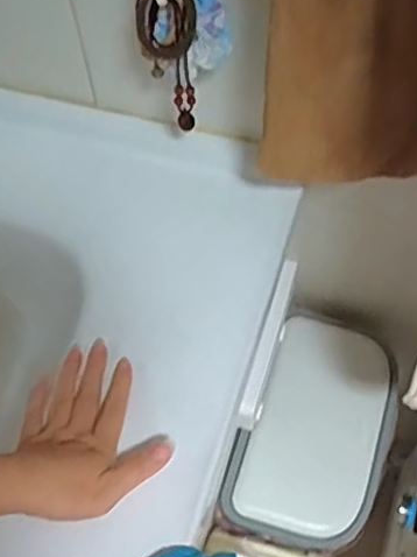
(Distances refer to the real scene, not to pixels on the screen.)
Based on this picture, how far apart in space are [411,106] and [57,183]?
0.330m

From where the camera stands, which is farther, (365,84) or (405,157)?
(405,157)

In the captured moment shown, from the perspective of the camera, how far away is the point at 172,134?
64.8cm

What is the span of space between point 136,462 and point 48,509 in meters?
0.074

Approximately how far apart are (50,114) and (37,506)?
0.380 m

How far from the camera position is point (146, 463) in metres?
0.490

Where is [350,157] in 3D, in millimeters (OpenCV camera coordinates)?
(110, -93, 552)

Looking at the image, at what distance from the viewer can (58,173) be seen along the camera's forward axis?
2.185 ft

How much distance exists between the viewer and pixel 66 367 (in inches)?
21.73

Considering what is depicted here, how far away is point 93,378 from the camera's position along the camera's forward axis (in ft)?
1.792

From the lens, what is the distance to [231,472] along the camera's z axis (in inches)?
28.43

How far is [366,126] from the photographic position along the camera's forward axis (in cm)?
52.4

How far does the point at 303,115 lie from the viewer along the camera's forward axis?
51.7 cm

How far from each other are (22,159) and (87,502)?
35.5 cm

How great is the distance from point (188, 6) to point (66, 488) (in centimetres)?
34.2

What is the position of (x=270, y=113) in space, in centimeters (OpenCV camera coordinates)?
(4.5, -11.8, 51.6)

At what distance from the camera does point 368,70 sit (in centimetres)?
48.4

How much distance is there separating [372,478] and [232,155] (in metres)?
0.369

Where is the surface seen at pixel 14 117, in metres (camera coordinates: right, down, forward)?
(-0.182, -0.150, 0.676)
